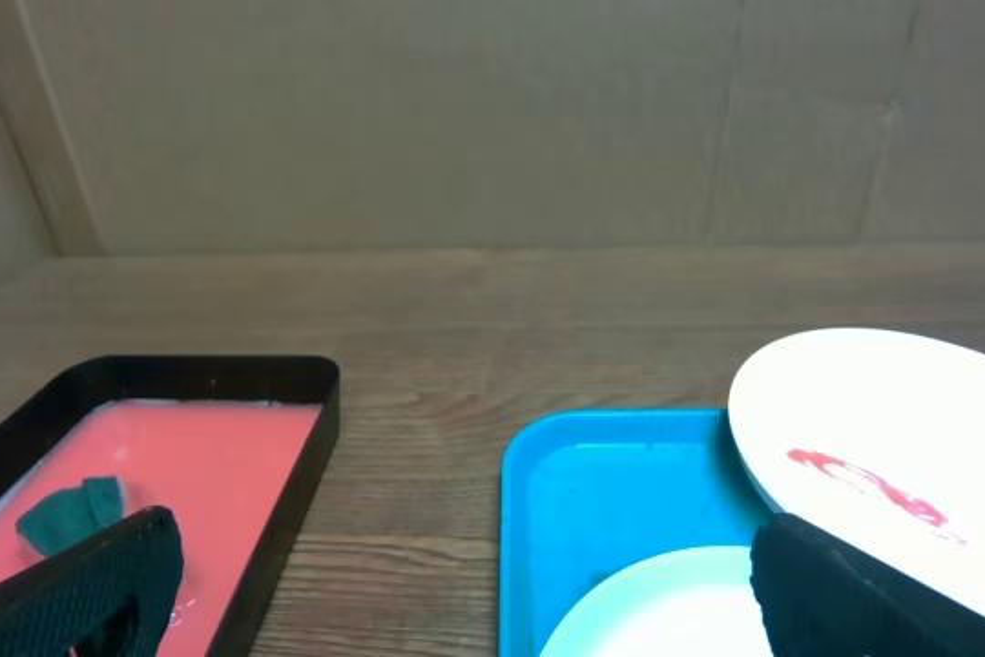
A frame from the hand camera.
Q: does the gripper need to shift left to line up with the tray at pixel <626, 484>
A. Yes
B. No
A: B.
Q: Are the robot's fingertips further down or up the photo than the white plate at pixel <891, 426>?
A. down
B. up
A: A.
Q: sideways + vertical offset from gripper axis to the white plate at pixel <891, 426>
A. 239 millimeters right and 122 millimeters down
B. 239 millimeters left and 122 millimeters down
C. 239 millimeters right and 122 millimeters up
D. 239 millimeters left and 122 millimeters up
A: A.
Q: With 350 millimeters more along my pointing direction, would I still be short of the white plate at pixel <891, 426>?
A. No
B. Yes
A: A.
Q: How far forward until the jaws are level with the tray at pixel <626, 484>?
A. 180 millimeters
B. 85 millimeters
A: A.
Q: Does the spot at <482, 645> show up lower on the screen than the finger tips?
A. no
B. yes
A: B.
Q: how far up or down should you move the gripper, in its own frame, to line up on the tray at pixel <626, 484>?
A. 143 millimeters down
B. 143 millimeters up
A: A.
